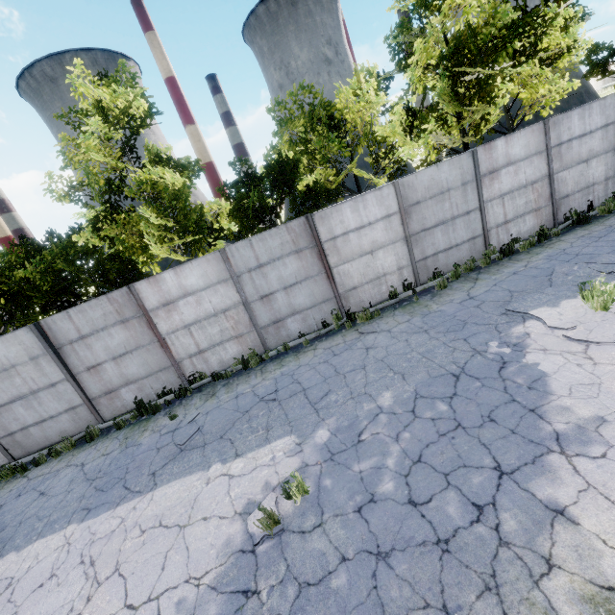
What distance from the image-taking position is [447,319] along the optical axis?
8305mm

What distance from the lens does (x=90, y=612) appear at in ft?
14.6

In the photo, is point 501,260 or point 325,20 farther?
point 325,20

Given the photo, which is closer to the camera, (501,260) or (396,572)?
(396,572)

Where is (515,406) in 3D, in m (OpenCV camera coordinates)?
(3.41, 1.63, 5.04)

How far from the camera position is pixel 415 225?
33.8ft

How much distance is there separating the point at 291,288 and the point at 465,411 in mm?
6292

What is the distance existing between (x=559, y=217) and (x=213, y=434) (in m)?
14.0

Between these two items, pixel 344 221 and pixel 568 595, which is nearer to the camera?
pixel 568 595

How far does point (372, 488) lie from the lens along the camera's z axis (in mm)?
4637

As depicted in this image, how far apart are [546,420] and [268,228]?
12.1 metres

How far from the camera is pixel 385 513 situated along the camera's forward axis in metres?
4.23

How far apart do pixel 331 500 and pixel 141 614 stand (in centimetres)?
293

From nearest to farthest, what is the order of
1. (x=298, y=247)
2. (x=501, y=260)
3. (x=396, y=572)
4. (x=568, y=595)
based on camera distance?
(x=568, y=595) < (x=396, y=572) < (x=298, y=247) < (x=501, y=260)

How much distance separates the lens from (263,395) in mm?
8055

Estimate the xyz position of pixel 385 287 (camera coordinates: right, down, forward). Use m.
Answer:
(2.74, -0.69, 10.76)

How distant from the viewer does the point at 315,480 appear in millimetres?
5121

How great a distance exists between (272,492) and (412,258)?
836cm

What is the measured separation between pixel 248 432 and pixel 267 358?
11.0 ft

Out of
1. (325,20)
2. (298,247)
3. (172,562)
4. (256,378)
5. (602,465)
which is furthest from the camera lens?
(325,20)

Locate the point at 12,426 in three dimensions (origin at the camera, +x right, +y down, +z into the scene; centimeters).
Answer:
(-912, 366, 949)

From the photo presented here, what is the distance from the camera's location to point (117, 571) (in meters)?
4.91

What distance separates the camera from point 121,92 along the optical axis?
970 centimetres
